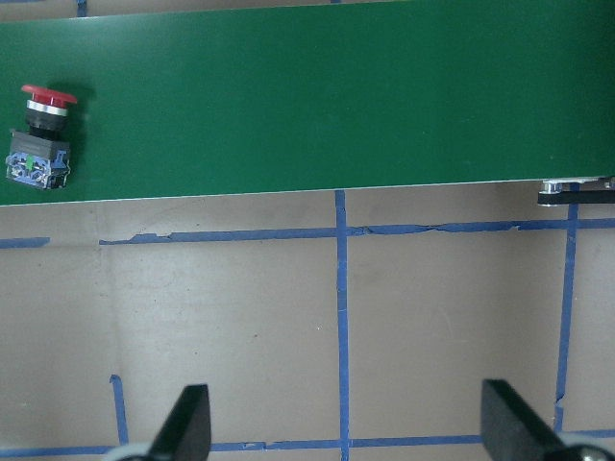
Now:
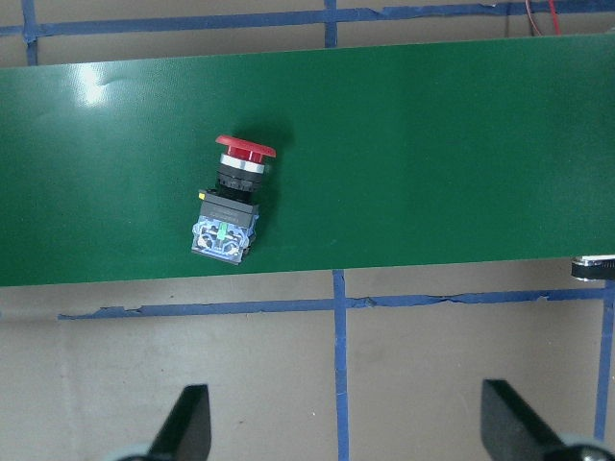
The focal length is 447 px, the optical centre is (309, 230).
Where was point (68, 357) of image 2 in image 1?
[107, 278]
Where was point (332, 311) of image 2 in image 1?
[334, 238]
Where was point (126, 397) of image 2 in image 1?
[156, 313]
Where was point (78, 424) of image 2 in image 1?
[114, 337]
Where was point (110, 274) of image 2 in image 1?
[153, 191]
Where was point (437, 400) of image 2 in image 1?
[424, 317]
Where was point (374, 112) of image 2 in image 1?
[371, 57]
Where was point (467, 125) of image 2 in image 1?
[447, 68]
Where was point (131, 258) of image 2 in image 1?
[169, 178]
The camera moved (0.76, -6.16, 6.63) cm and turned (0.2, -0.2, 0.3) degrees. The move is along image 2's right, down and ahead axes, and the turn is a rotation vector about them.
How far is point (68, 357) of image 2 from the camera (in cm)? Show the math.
In image 1: (107, 278)
Lens distortion: small
With the camera's turn undone = (107, 278) rotated by (-0.2, 0.2, -0.3) degrees = (109, 281)
Shift in y = 281 - 357 = -76 px
Pixels from centre = 281 - 230 = 51 px
Depth = (focal length * move down - pixels from centre * move ahead) / shift = (447 * (-6.16) - 51 * 6.63) / (-76) = (-2753.52 - 338.13) / (-76) = -3091.65 / (-76) = 40.7 cm
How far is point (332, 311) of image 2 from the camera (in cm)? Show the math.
In image 1: (334, 238)
Lens distortion: small
With the camera's turn undone = (334, 238) rotated by (-0.2, 0.2, -0.3) degrees = (336, 239)
Shift in y = 239 - 311 = -72 px
Pixels from centre = 239 - 230 = 9 px
Depth = (focal length * move down - pixels from centre * move ahead) / shift = (447 * (-6.16) - 9 * 6.63) / (-72) = (-2753.52 - 59.67) / (-72) = -2813.19 / (-72) = 39.1 cm
